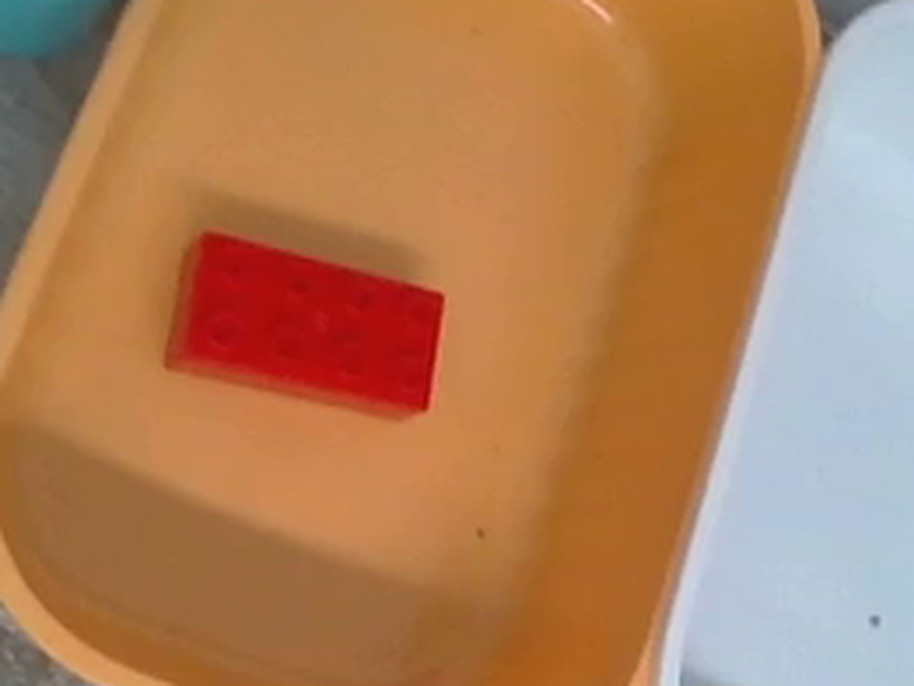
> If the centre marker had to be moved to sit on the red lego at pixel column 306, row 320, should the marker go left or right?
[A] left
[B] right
A
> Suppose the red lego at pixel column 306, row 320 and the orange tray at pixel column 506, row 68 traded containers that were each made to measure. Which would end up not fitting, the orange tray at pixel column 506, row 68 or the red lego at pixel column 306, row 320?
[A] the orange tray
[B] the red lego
A
